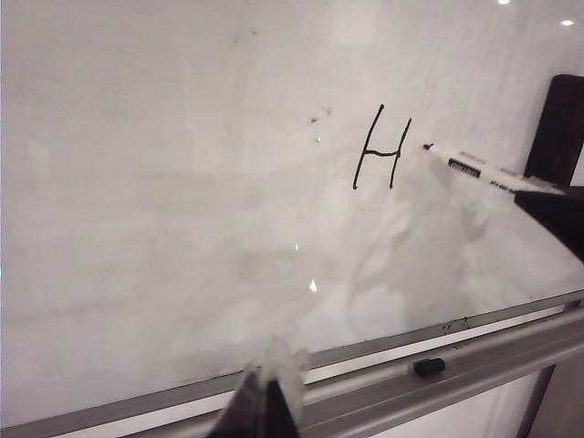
Point (338, 215) is how far from the camera?
(A) 34.1 inches
(B) 22.1 inches
(C) 14.3 inches
(D) 52.7 inches
Answer: C
What's the distance from my viewpoint to point (43, 146)?
(A) 9.4 inches
(B) 4.3 inches
Answer: A
Please determine how far apart point (182, 194) and point (389, 49) are.
(A) 3.5 inches
(B) 7.6 inches
(C) 2.4 inches
(D) 5.2 inches
Answer: B
Give me the direct distance from point (394, 98) to point (43, 146).
(A) 17.9 inches
(B) 31.9 inches
(C) 10.1 inches
Answer: C
Point (389, 49) is how far from the camera?
(A) 27.2 inches
(B) 18.6 inches
(C) 12.8 inches
(D) 39.6 inches
Answer: C
If you stretched a string from point (192, 139) straight to point (314, 195), how long would it be?
(A) 2.0 inches
(B) 3.0 inches
(C) 1.4 inches
(D) 4.4 inches
Answer: D
